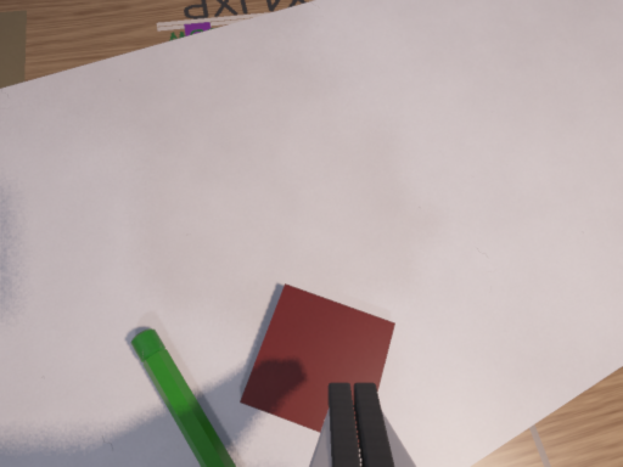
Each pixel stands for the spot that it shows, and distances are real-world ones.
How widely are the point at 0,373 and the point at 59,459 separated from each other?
0.04 meters

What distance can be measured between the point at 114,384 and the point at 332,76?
0.18 metres

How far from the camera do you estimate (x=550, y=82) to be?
232 mm

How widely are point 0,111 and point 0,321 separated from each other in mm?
104

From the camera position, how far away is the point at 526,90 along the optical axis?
0.747 ft

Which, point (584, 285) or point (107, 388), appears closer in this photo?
point (107, 388)

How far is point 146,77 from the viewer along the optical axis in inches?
8.23

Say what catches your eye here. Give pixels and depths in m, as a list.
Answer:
- tile (314, 356): 0.157 m
- pencil (180, 400): 0.145 m

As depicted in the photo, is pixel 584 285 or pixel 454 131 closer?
pixel 584 285

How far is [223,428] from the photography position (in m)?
0.15

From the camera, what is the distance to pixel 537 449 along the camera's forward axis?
0.16 m

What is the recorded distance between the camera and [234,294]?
0.558ft

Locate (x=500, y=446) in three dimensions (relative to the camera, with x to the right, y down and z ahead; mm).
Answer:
(74, 84, 157)

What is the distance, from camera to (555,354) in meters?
0.17

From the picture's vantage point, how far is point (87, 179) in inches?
7.26

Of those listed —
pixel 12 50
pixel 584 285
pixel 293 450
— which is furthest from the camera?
pixel 12 50

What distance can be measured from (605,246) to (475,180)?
68mm

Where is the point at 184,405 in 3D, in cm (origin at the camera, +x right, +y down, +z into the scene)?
(-4.6, 6.2, 14.4)
